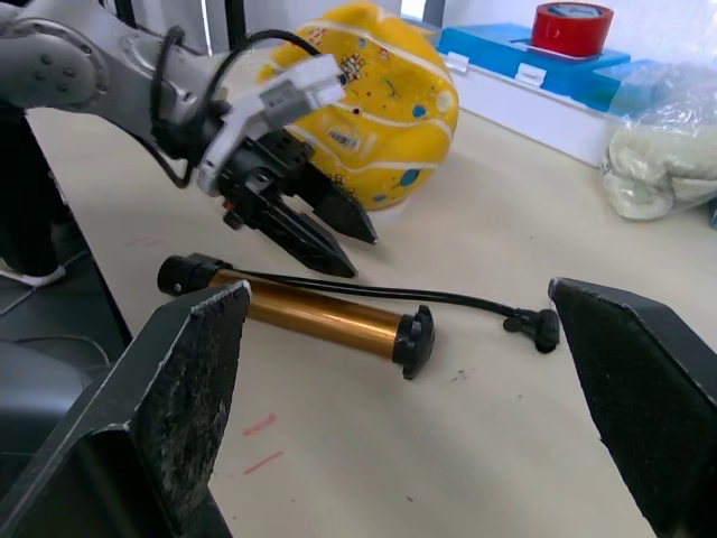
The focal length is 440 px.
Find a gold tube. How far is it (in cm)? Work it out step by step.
Pixel: (364, 327)
Edge pixels: (298, 331), (308, 292)
Span in pixels = sqrt((308 - 298)**2 + (331 - 292)**2) = 40 px
Actual span ~ 2.6 cm
Distance = focal length * actual span / span in pixels = 440 * 2.6 / 40 = 28.6 cm
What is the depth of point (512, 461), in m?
0.23
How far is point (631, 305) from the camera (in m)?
0.08
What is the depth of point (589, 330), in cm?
8.7
